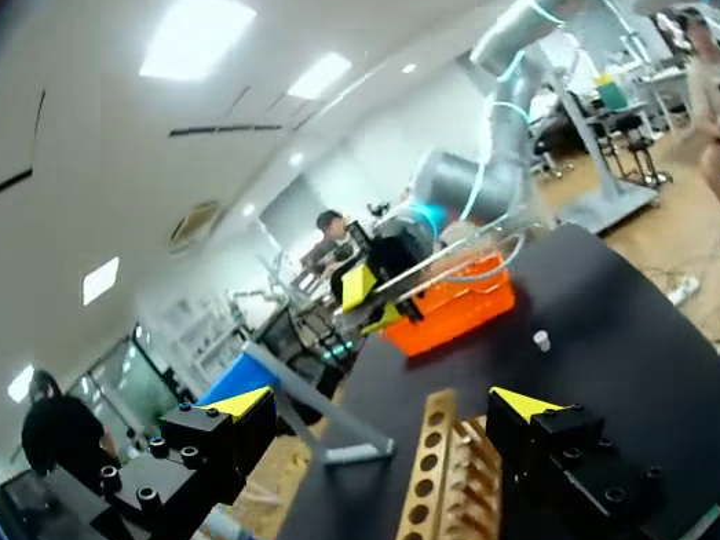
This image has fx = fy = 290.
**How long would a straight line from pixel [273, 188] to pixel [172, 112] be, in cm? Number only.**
356.2

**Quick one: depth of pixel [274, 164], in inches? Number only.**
166.5

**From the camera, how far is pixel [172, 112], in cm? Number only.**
166.8

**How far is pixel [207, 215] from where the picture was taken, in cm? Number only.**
412.2

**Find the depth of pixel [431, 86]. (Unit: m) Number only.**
4.234

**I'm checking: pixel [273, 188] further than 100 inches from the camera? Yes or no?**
Yes.

